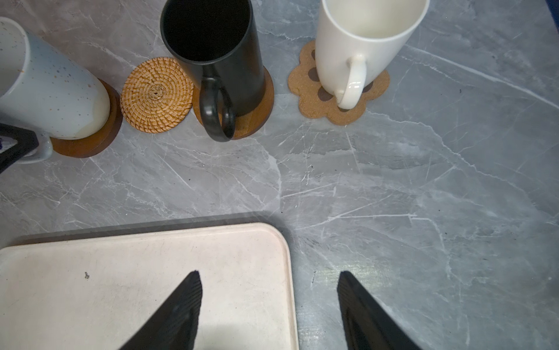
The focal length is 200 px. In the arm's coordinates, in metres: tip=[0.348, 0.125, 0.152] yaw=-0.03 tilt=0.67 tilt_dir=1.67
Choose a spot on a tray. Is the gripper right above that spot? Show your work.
Tray: at (281, 242)
Spot straight below the gripper: (285, 244)
Gap right in the image ≈ -0.005 m
Gap up in the image ≈ 0.000 m
Image right, in the arm's axes = (cos(yaw), sin(yaw)) = (cos(-0.03), sin(-0.03)) = (1.000, -0.030)
Image up, in the arm's axes = (-sin(yaw), cos(yaw)) = (0.030, 1.000)
Move = gap right · image right + gap up · image up = -0.005 · (1.000, -0.030) + 0.000 · (0.030, 1.000) = (-0.005, 0.000) m
Target = tip + move = (0.348, 0.125) + (-0.005, 0.000) = (0.343, 0.125) m
Distance to move = √((-0.005)² + 0.000²) = 0.005 m
Lined up (within 0.02 m)? 0.005 < 0.02, so yes
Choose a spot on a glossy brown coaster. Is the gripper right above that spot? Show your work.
Glossy brown coaster: at (88, 145)
Spot straight below the gripper: (285, 244)
Gap right in the image ≈ -0.265 m
Gap up in the image ≈ 0.110 m
Image right, in the arm's axes = (cos(yaw), sin(yaw)) = (cos(-0.03), sin(-0.03)) = (1.000, -0.030)
Image up, in the arm's axes = (-sin(yaw), cos(yaw)) = (0.030, 1.000)
Move = gap right · image right + gap up · image up = -0.265 · (1.000, -0.030) + 0.110 · (0.030, 1.000) = (-0.262, 0.118) m
Target = tip + move = (0.348, 0.125) + (-0.262, 0.118) = (0.086, 0.243) m
Distance to move = √((-0.262)² + 0.118²) = 0.287 m
Lined up (within 0.02 m)? 0.287 ≥ 0.02, so no
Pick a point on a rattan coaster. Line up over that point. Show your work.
Rattan coaster: at (157, 95)
Spot straight below the gripper: (285, 244)
Gap right in the image ≈ -0.179 m
Gap up in the image ≈ 0.179 m
Image right, in the arm's axes = (cos(yaw), sin(yaw)) = (cos(-0.03), sin(-0.03)) = (1.000, -0.030)
Image up, in the arm's axes = (-sin(yaw), cos(yaw)) = (0.030, 1.000)
Move = gap right · image right + gap up · image up = -0.179 · (1.000, -0.030) + 0.179 · (0.030, 1.000) = (-0.174, 0.184) m
Target = tip + move = (0.348, 0.125) + (-0.174, 0.184) = (0.174, 0.309) m
Distance to move = √((-0.174)² + 0.184²) = 0.253 m
Lined up to begin with (within 0.02 m)? 0.253 ≥ 0.02, so no
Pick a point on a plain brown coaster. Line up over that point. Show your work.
Plain brown coaster: at (260, 112)
Spot straight below the gripper: (285, 244)
Gap right in the image ≈ -0.032 m
Gap up in the image ≈ 0.149 m
Image right, in the arm's axes = (cos(yaw), sin(yaw)) = (cos(-0.03), sin(-0.03)) = (1.000, -0.030)
Image up, in the arm's axes = (-sin(yaw), cos(yaw)) = (0.030, 1.000)
Move = gap right · image right + gap up · image up = -0.032 · (1.000, -0.030) + 0.149 · (0.030, 1.000) = (-0.028, 0.150) m
Target = tip + move = (0.348, 0.125) + (-0.028, 0.150) = (0.320, 0.275) m
Distance to move = √((-0.028)² + 0.150²) = 0.153 m
Lined up to begin with (within 0.02 m)? 0.153 ≥ 0.02, so no
